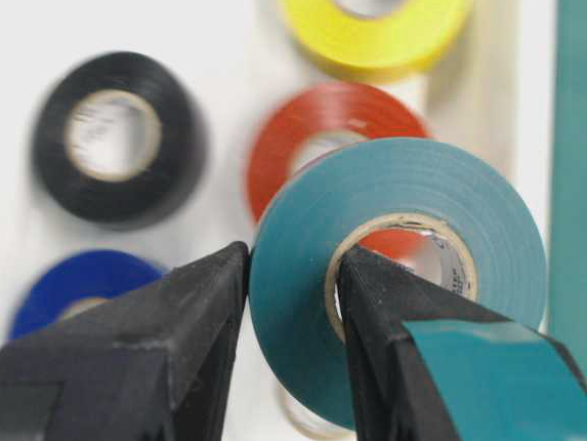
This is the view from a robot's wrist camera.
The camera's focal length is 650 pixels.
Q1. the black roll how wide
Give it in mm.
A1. about 67 millimeters

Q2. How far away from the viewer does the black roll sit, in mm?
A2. about 267 millimeters

